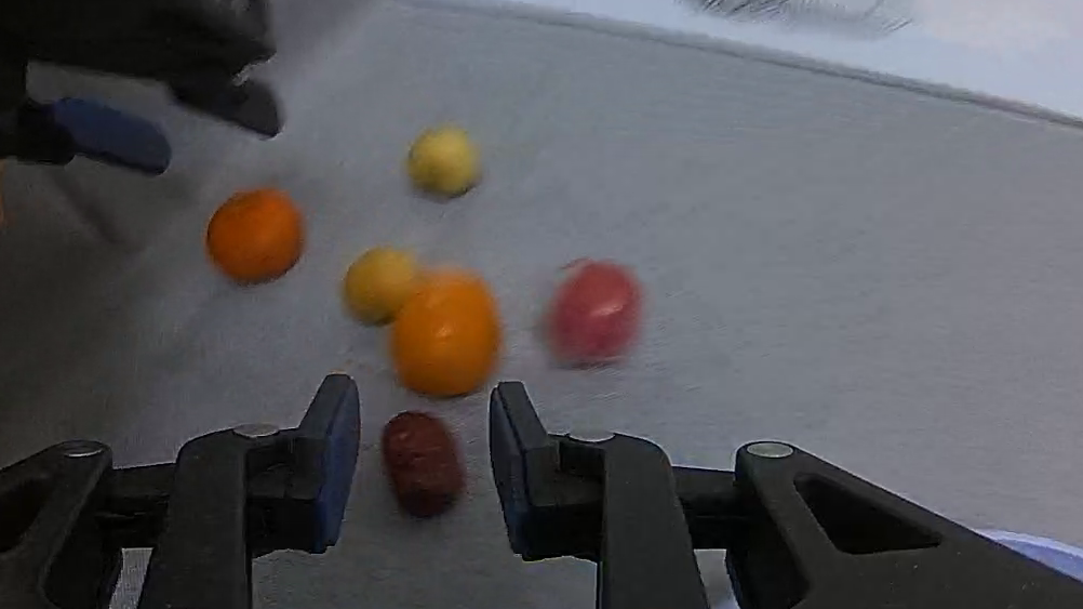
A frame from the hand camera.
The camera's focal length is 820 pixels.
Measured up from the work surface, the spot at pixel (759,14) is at 0.0 centimetres.
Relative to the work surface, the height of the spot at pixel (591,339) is 1.7 centimetres.
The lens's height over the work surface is 23.1 centimetres.
